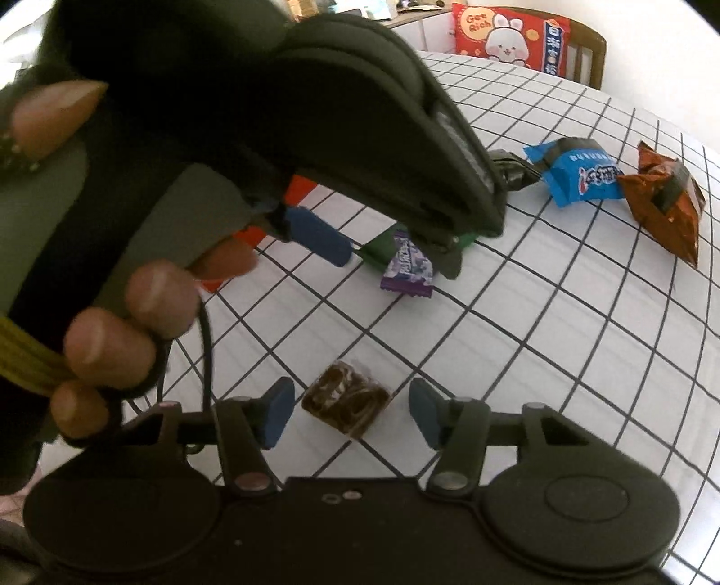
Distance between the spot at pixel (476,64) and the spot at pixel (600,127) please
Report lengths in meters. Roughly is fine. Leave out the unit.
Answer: 0.23
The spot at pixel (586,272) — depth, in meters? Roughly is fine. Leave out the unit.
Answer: 0.17
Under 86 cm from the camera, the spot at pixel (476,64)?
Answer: Yes
